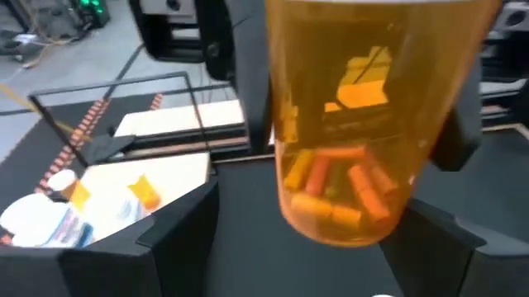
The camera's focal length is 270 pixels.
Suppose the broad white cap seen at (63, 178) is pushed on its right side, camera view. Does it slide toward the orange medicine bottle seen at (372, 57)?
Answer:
No.
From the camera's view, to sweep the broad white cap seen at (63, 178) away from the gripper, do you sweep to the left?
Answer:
Yes.
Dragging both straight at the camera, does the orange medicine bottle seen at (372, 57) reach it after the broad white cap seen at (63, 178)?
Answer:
No.
